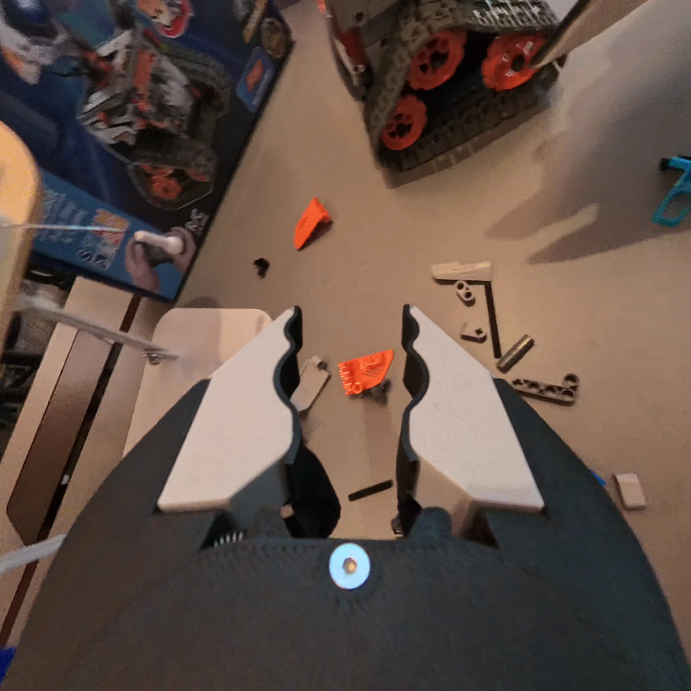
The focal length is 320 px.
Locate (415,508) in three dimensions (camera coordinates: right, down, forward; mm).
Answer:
(43, 99, 196)

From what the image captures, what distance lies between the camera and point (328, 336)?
25.4cm

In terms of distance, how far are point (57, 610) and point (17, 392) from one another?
2.169 meters

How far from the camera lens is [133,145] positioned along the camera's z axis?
0.276 metres

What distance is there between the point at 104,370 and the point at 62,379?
0.091 metres

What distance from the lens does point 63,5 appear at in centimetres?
22.1

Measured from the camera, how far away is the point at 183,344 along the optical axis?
12.85 inches

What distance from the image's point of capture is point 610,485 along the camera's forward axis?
15.8cm

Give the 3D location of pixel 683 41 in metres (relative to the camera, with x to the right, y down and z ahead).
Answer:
(0.198, -0.179, 0.183)

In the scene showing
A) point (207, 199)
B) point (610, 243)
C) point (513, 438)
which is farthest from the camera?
point (207, 199)

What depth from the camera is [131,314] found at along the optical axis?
0.388m

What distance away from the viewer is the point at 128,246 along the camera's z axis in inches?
11.78

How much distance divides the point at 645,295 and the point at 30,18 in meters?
0.413

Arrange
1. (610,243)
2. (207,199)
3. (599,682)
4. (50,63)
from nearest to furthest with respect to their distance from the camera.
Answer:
(599,682) < (610,243) < (50,63) < (207,199)

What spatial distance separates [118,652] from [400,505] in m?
0.182

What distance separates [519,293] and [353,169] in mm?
177

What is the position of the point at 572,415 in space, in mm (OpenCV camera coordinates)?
(123, 38, 171)

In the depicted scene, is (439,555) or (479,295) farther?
(479,295)

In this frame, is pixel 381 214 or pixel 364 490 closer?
pixel 364 490

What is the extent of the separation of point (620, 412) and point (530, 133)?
186mm

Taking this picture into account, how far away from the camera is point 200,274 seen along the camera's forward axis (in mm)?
343

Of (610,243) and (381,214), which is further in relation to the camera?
(381,214)

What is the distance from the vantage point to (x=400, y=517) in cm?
20.0
